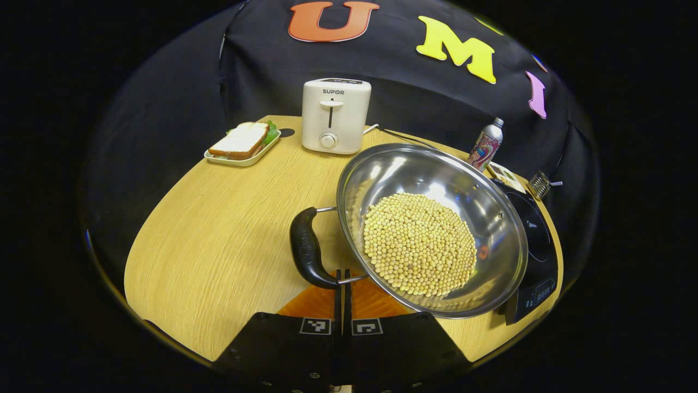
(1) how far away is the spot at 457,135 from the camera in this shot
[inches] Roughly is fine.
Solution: 21
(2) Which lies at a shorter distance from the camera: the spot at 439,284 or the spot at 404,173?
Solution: spot at 439,284
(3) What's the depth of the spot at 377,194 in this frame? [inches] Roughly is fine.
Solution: 9
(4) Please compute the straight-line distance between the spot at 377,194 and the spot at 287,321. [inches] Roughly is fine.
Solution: 8
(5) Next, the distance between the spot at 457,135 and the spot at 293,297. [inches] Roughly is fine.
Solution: 29
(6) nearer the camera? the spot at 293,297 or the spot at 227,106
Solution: spot at 293,297
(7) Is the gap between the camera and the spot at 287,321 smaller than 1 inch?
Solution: Nope.
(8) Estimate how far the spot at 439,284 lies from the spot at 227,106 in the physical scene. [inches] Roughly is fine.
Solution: 31
